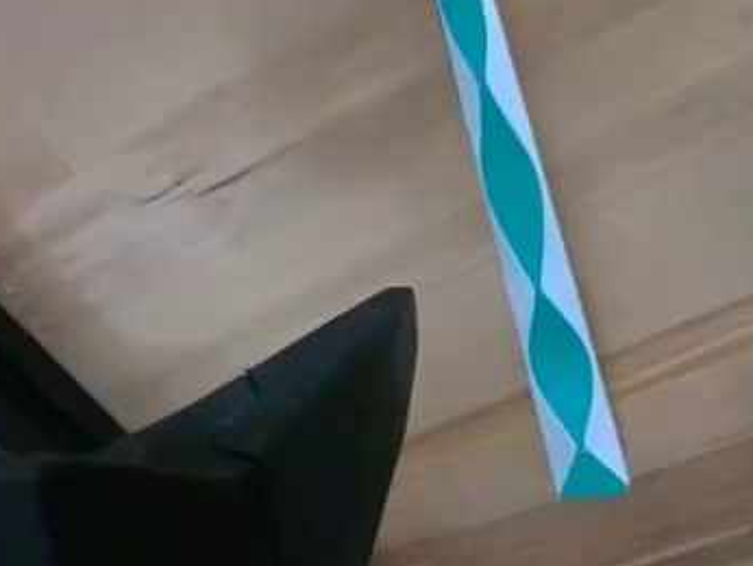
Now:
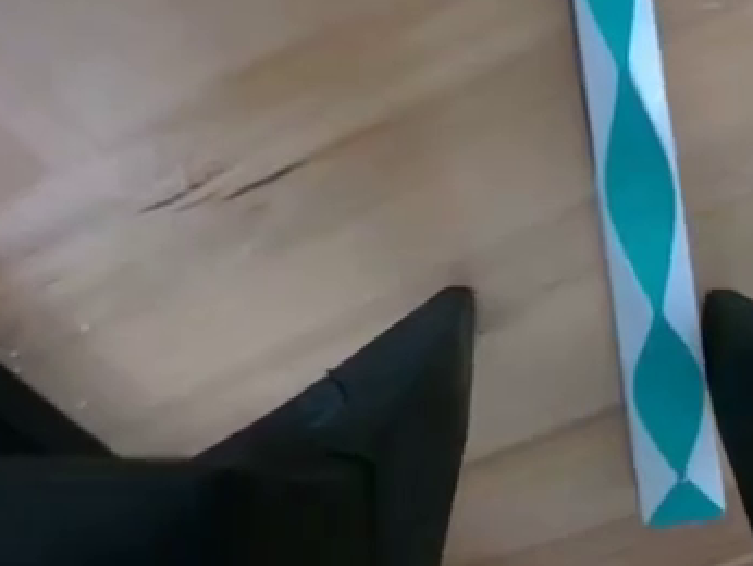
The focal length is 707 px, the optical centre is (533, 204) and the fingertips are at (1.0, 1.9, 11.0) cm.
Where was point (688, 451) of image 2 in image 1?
[585, 422]
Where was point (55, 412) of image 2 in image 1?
[70, 379]
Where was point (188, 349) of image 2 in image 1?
[173, 320]
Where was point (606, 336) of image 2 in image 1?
[509, 318]
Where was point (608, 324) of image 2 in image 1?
[507, 308]
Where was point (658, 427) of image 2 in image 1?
[558, 401]
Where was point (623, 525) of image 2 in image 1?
[555, 505]
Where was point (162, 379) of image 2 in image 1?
[156, 348]
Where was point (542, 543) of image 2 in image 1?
[484, 520]
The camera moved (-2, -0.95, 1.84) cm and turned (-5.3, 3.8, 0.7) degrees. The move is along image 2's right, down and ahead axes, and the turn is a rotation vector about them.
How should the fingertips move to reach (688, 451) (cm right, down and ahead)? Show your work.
Match in image 1: (585, 422)
Lens distortion: small
Without the rotation = (585, 422) rotated by (5.3, -3.8, -0.7) degrees = (540, 351)
Parallax in x = 540 - 688 = -148 px
Pixels from centre = 540 - 533 = 7 px
Depth = (focal length * move right - pixels from centre * move ahead) / parallax = (707 * (-2) - 7 * 1.84) / (-148) = (-1414 - 12.88) / (-148) = -1426.88 / (-148) = 9.6 cm
Right of the camera = (x - centre x) * depth / focal length = (688 - 533) * 9.6 / 707 = 2.1 cm
Down from the camera = (y - centre y) * depth / focal length = (451 - 204) * 9.6 / 707 = 3.4 cm
From the fingertips = (right, down, depth) - fingertips = (2.1, 3.4, 9.6) - (1.0, 1.9, 11.0) = (1.1, 1.5, -1.4) cm
Would closing now pinch that exact spot? yes
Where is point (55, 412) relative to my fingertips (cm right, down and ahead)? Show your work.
Match in image 1: (70, 379)
Lens distortion: small
Without the rotation = (70, 379) rotated by (5.3, -3.8, -0.7) degrees = (12, 323)
Parallax in y = 323 - 412 = -89 px
Pixels from centre = 323 - 204 = 119 px
Depth = (focal length * move down - pixels from centre * move ahead) / parallax = (707 * (-0.95) - 119 * 1.84) / (-89) = (-671.65 - 218.96) / (-89) = -890.61 / (-89) = 10.0 cm
Right of the camera ≈ -6.9 cm
Down from the camera ≈ 3.0 cm
From the fingertips = (right, down, depth) - fingertips = (-6.9, 3.0, 10.0) - (1.0, 1.9, 11.0) = (-7.9, 1.1, -1.0) cm
Would closing now pinch that exact spot? no
